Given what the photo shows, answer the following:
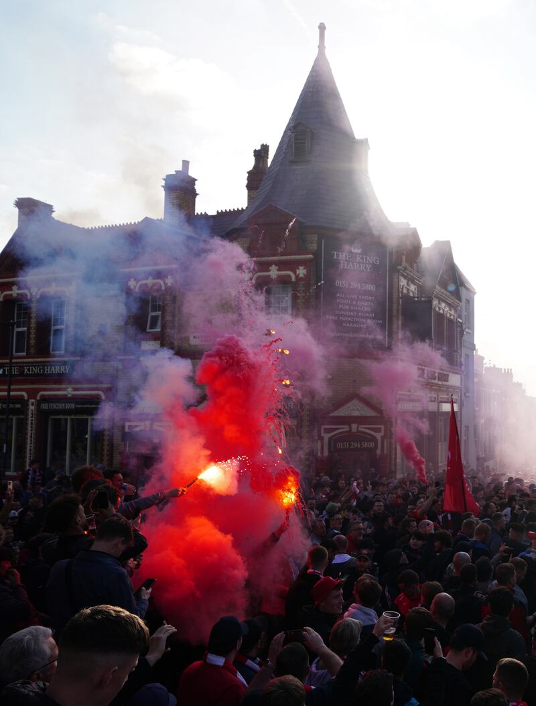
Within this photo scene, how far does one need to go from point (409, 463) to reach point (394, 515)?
11440 mm

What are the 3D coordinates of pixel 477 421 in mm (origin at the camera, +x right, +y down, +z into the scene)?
(13069, 4287, 37031)

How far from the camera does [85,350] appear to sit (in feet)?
75.0

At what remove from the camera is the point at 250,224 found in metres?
19.9

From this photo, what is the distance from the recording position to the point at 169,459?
27.0ft

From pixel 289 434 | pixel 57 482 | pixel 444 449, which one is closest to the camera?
pixel 57 482

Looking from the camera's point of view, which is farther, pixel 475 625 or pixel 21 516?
pixel 21 516

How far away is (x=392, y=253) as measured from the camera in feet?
67.4

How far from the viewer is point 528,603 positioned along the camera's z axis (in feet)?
22.1

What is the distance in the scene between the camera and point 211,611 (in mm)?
5762

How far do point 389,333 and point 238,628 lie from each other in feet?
56.8

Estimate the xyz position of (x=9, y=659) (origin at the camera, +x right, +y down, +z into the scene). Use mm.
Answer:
(-1299, 1538, 2977)

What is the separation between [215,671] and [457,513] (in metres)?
7.83

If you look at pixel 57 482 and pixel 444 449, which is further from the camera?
pixel 444 449

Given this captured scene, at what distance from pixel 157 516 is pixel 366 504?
5270mm

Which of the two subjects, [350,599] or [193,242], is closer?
[350,599]

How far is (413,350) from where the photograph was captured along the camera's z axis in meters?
21.4

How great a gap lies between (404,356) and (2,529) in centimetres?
1671

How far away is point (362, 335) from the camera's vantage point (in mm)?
19875

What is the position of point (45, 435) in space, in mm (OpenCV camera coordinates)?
(-8883, 3299, 23656)

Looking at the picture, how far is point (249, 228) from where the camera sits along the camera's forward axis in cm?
2006

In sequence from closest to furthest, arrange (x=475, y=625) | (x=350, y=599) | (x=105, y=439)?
(x=475, y=625)
(x=350, y=599)
(x=105, y=439)

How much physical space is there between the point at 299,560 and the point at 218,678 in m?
3.73
